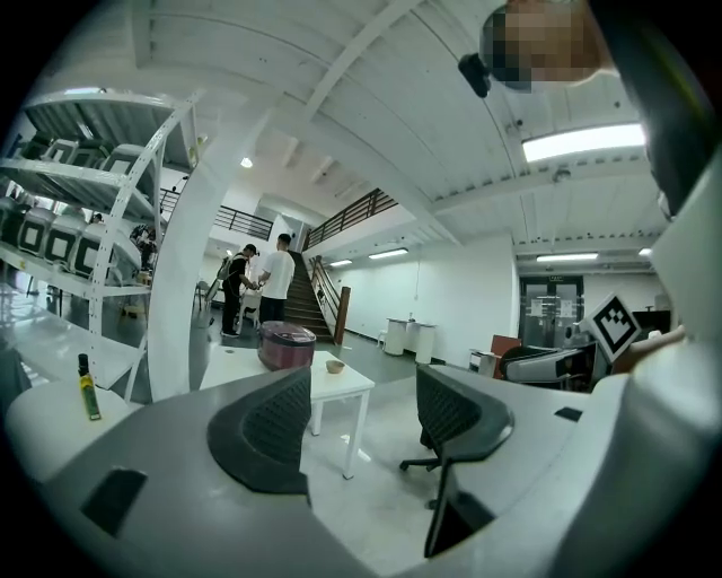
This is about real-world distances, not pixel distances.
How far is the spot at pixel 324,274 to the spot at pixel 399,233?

2.60 metres

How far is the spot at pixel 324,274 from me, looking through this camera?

4.88 metres

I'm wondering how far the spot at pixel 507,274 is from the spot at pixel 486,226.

0.93 metres

